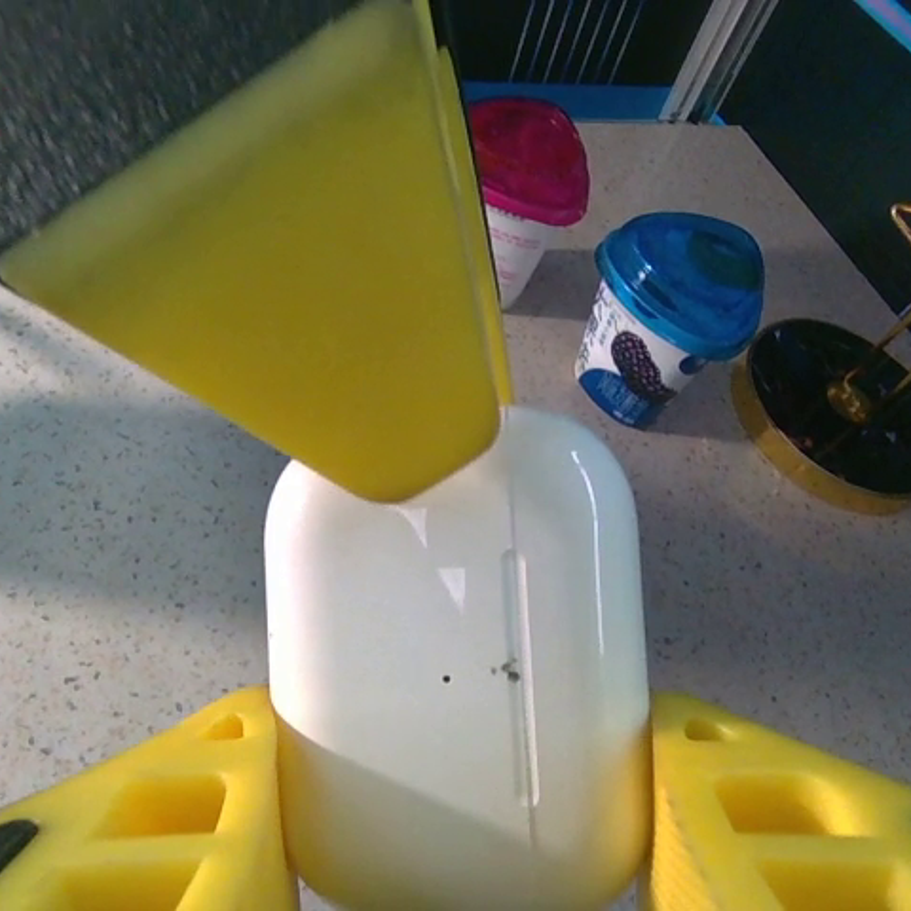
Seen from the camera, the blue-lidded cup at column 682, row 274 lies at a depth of 39.8 cm.
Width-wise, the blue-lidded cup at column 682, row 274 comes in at 8.8 cm.
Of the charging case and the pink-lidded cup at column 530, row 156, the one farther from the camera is the pink-lidded cup.
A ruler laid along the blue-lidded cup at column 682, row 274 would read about 12.7 cm.
